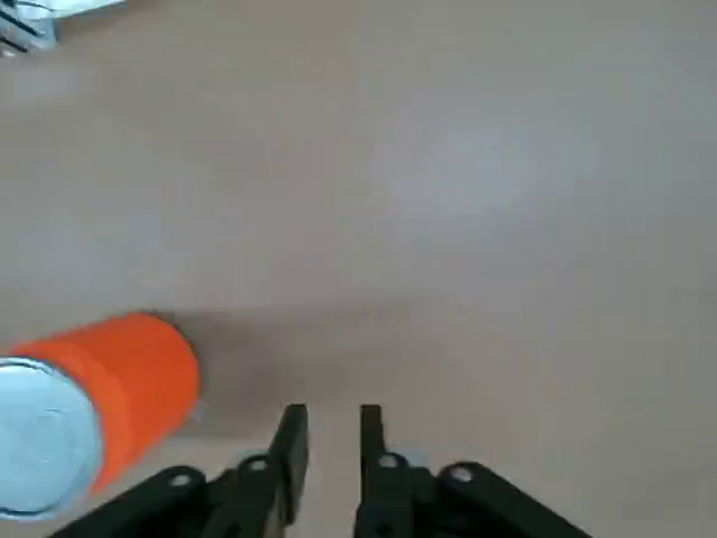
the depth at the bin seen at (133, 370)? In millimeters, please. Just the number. 468
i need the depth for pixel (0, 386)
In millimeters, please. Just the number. 409
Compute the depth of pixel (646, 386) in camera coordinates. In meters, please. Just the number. 0.560
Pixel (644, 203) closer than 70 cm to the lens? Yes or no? yes
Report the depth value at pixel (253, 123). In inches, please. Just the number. 22.7
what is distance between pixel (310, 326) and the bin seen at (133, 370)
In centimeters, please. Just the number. 22.0
